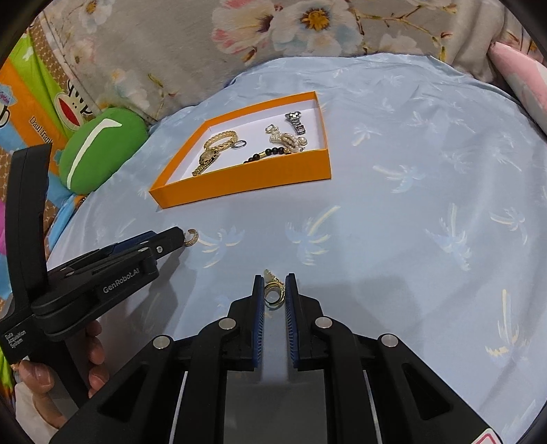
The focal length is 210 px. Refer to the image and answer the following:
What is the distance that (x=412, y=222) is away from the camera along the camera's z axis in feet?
0.432

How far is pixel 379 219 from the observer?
0.143m

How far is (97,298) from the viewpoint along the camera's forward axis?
0.075 m

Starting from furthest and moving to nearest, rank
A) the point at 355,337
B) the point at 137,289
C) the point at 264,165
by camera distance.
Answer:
the point at 264,165 → the point at 137,289 → the point at 355,337

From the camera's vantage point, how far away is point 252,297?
97 mm

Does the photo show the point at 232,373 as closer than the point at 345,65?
Yes

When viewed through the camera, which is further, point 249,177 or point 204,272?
point 249,177

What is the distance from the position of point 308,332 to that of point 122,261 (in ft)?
0.327

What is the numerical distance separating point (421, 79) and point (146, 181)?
0.563 meters

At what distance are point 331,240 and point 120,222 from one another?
0.311m

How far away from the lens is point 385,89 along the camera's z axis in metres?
0.293

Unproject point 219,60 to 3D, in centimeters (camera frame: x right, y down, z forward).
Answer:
(-14.6, -44.0, 44.5)

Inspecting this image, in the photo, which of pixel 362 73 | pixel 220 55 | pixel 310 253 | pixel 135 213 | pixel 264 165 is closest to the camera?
pixel 310 253

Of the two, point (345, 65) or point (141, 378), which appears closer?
point (141, 378)

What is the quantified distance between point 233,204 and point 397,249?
5.89 inches

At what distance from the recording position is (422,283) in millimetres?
103

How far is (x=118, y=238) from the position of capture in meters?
0.244

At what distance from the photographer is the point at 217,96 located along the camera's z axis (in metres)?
0.501

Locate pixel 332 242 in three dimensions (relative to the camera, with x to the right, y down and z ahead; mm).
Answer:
(40, 14, 144)

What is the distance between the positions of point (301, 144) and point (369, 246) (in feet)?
0.514

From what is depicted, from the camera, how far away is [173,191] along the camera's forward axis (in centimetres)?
22.2

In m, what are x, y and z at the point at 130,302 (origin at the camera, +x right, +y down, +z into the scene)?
(-0.137, 0.076, 0.161)

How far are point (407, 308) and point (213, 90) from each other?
2.182ft
